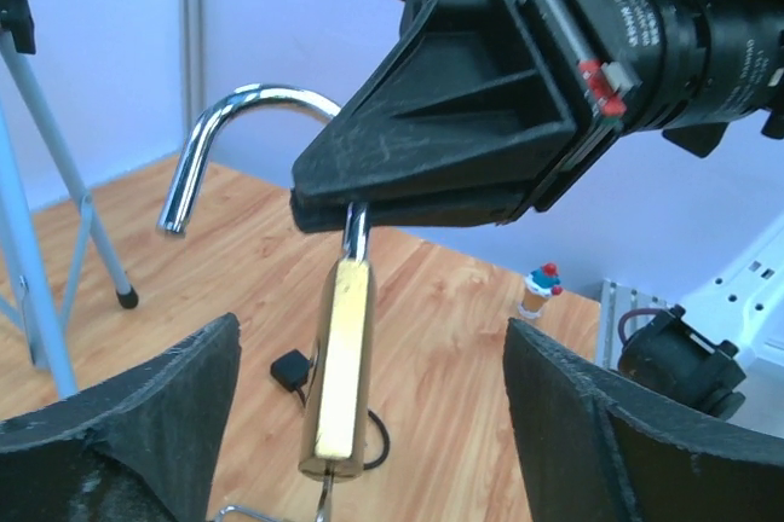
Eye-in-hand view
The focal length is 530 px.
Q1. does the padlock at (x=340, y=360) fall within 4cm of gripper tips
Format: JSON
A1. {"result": true}

